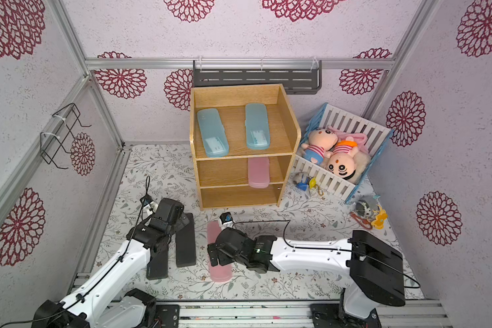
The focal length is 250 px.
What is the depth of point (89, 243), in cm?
93.5
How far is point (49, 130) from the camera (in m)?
0.76
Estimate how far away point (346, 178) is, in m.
0.98
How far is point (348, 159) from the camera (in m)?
0.99
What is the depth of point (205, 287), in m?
0.82
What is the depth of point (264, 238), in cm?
61.3
